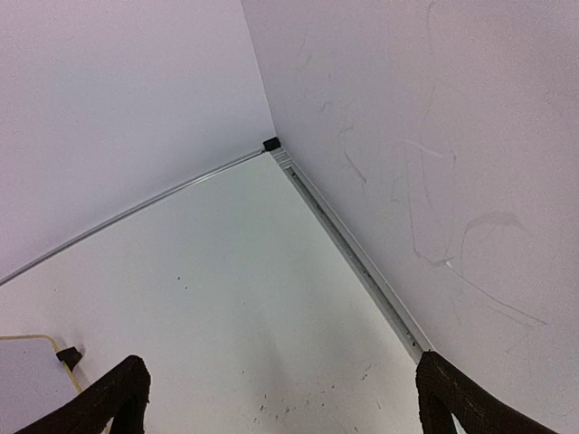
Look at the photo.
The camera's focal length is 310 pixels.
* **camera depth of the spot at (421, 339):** 275 mm
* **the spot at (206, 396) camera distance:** 290 mm
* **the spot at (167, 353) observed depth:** 332 mm
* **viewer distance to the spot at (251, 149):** 619 mm
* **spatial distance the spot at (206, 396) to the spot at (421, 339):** 231 mm
